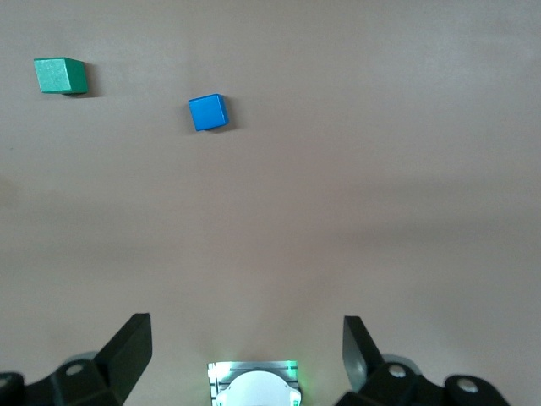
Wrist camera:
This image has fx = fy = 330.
To point my fingers straight at the blue cube located at 209,113, up or down in my image?
a) down
b) up
=> b)
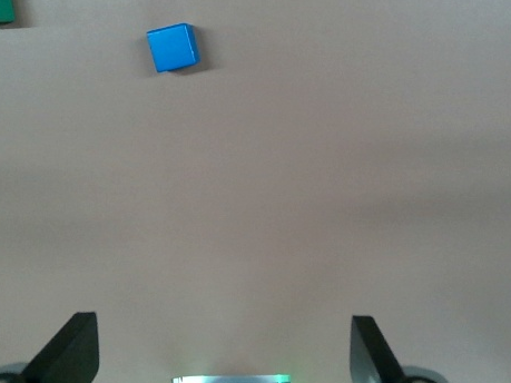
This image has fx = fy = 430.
To point my fingers straight at the blue block located at 174,49, up or down in my image?
a) down
b) up
=> b)
